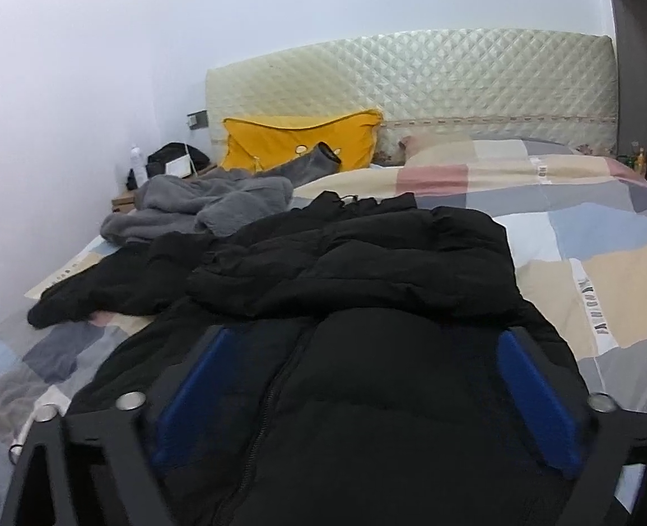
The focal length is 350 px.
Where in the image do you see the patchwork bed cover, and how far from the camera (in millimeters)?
(634,263), 403 millimeters

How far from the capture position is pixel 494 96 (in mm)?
1013

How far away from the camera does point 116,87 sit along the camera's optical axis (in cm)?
135.3

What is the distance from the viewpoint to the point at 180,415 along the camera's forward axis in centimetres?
8.4

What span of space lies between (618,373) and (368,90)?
1.193 m

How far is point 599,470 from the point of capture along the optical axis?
4.3 centimetres

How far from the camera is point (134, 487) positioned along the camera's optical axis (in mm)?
52

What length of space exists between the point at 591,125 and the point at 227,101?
149.1cm

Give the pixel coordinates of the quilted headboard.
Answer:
[422, 83]

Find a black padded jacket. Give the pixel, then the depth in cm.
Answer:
(366, 274), 40.5 cm

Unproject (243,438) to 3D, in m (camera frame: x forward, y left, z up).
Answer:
(0.233, 0.063, -0.132)

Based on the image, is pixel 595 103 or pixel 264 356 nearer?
pixel 264 356

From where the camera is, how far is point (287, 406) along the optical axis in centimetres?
25.5

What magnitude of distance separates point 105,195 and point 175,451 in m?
1.710

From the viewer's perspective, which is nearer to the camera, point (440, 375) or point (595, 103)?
point (440, 375)

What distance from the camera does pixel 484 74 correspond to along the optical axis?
99.1 cm

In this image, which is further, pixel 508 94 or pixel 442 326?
pixel 508 94

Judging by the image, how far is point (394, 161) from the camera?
4.067 ft

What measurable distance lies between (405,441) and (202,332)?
0.299 metres

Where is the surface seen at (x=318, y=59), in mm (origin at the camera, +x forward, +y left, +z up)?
(1165, 37, 774)
